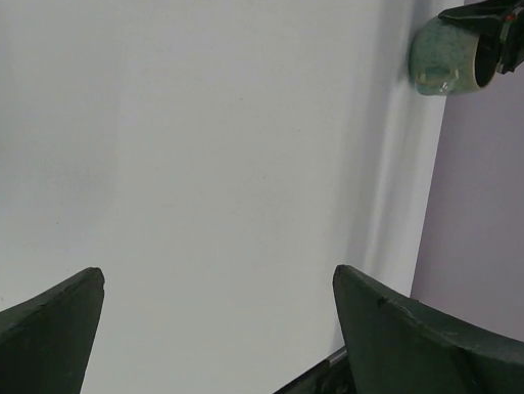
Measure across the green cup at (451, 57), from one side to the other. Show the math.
Physical span ≈ 8.1 cm
Edge pixels: (451, 26), (451, 93)
Apparent span = 93 - 26 = 67 px
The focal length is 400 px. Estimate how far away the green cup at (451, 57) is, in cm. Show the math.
Depth = focal length * physical span / apparent span = 400 * 8.1 / 67 = 48.4 cm
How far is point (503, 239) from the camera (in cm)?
70.1
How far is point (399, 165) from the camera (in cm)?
59.0
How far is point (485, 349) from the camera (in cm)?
7.1
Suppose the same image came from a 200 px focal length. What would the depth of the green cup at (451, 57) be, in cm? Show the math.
Depth = focal length * physical span / apparent span = 200 * 8.1 / 67 = 24.2 cm
